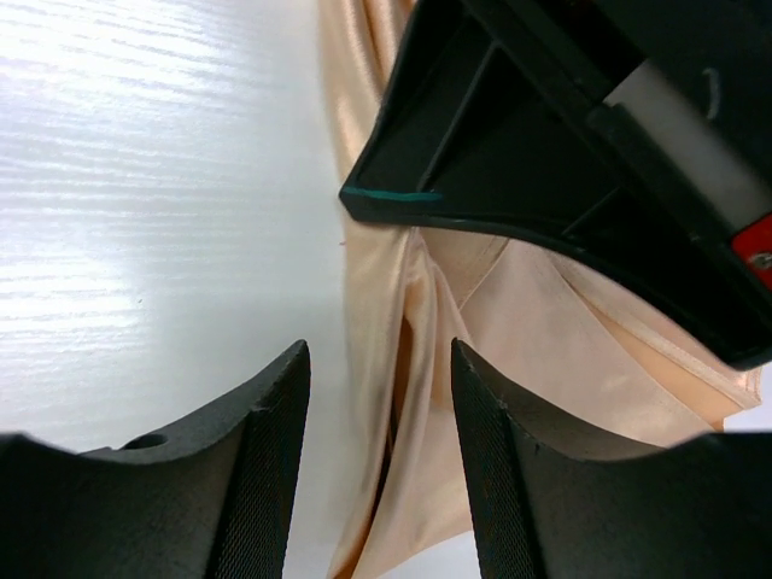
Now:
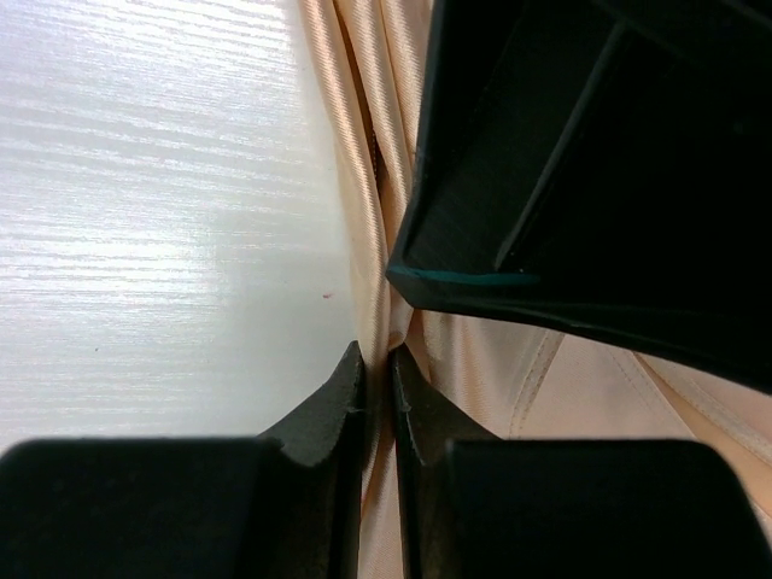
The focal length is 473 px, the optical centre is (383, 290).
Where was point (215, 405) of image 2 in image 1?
[248, 350]
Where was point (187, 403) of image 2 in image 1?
[223, 350]
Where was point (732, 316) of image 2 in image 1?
moved
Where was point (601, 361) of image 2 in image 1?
[563, 292]
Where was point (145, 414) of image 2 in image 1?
[184, 362]
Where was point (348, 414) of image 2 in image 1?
on the gripper
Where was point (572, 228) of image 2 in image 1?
moved
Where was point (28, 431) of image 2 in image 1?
[73, 386]
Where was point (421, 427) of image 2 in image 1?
on the gripper
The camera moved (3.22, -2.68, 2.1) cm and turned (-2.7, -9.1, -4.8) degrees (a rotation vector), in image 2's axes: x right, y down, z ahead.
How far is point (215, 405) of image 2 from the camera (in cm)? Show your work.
In image 1: (248, 350)
Lens distortion: small
With the camera's turn undone = (248, 350) rotated by (2.7, 9.1, 4.8) degrees = (323, 318)
Parallax in x = 323 - 215 = 108 px
Pixels from centre = 323 - 383 = -60 px
Depth = (focal length * move right - pixels from centre * move ahead) / parallax = (473 * 3.22 - (-60) * 2.1) / 108 = (1523.06 - (-126)) / 108 = 1649.06 / 108 = 15.3 cm
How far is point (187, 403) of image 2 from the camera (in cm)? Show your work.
In image 1: (223, 350)
Lens distortion: small
With the camera's turn undone = (223, 350) rotated by (2.7, 9.1, 4.8) degrees = (300, 316)
Parallax in x = 300 - 187 = 113 px
Pixels from centre = 300 - 383 = -83 px
Depth = (focal length * move right - pixels from centre * move ahead) / parallax = (473 * 3.22 - (-83) * 2.1) / 113 = (1523.06 - (-174.3)) / 113 = 1697.36 / 113 = 15.0 cm
